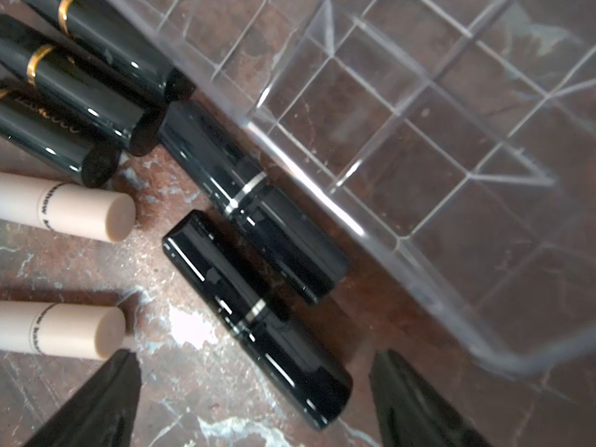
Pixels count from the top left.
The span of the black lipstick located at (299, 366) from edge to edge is 0.7in.
